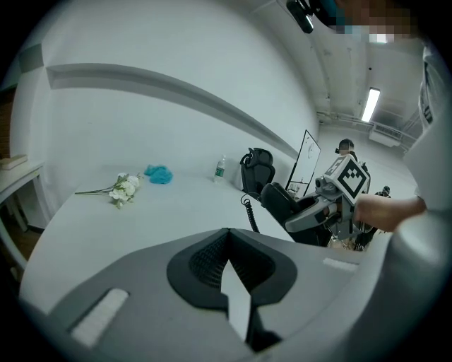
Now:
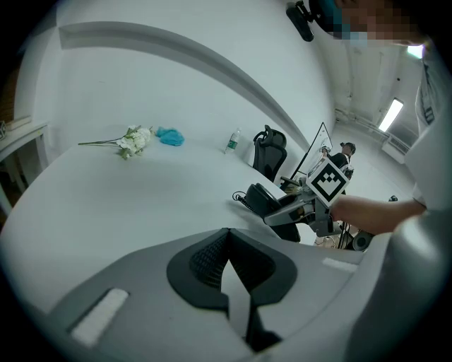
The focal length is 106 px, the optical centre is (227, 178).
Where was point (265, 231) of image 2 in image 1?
hidden
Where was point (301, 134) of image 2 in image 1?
[287, 145]
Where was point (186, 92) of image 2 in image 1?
[170, 127]
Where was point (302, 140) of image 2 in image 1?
[290, 150]
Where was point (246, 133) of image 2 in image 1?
[233, 156]
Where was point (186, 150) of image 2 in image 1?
[175, 185]
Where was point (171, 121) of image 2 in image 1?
[160, 157]
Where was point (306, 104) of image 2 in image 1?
[287, 115]
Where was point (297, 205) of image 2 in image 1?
moved
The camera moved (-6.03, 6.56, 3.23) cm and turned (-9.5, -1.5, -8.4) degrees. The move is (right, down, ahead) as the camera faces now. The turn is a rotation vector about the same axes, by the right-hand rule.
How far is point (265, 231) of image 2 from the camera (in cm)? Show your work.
In image 1: hidden, so can't triangulate
Depth by eye ≈ 26.4 cm
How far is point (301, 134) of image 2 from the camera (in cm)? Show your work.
In image 1: (287, 145)
Lens distortion: too large to triangulate
Depth by eye ≈ 170.5 cm
